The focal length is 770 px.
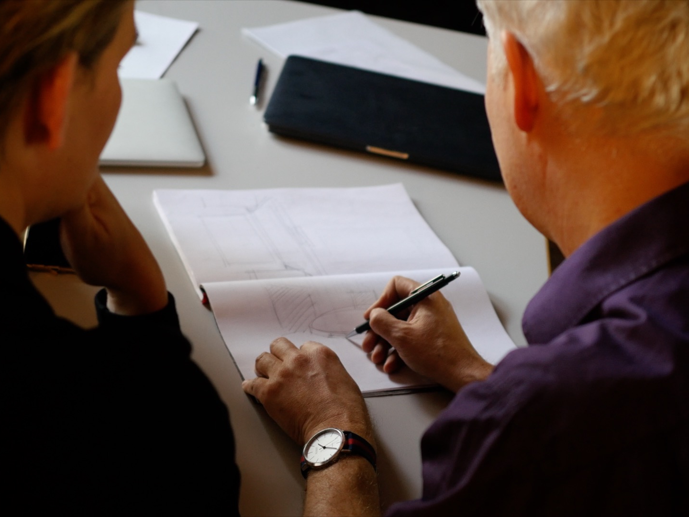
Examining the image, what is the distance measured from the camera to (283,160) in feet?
4.58

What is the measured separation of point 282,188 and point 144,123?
266mm

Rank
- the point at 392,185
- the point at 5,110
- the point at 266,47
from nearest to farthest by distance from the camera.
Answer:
the point at 5,110
the point at 392,185
the point at 266,47

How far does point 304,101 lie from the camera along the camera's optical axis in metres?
1.50

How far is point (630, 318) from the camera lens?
0.70 m

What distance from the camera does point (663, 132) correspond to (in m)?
0.74

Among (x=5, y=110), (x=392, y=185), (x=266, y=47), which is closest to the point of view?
(x=5, y=110)

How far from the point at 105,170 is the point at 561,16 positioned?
0.79 meters

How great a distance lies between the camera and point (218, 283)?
1052 mm

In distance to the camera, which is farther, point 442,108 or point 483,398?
point 442,108

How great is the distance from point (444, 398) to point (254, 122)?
2.34 feet

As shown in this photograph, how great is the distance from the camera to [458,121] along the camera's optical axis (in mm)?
1557

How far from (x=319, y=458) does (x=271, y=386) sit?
107 mm

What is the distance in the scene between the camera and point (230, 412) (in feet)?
2.98

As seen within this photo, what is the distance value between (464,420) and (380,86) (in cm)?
104

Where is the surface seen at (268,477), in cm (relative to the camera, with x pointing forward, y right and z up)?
(85, -8, -24)

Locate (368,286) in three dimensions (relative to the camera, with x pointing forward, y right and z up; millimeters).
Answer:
(1126, 35, -40)

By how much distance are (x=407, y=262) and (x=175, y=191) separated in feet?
1.28

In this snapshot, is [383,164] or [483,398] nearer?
[483,398]

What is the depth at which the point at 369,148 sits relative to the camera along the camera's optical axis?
144 centimetres

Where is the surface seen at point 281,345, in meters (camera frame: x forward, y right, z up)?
(0.98, -0.08, -0.11)

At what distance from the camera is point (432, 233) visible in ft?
4.25
